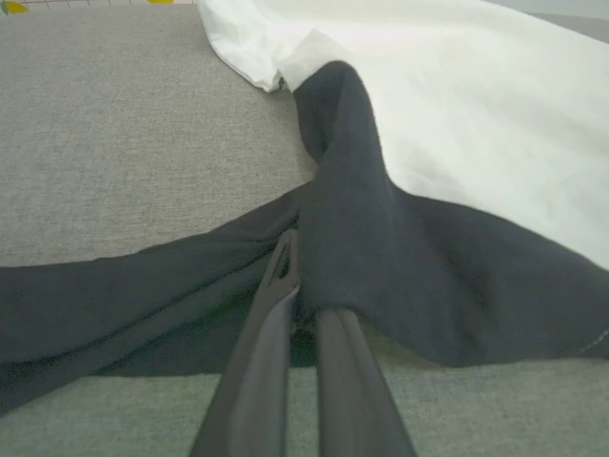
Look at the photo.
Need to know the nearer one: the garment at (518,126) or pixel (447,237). pixel (447,237)
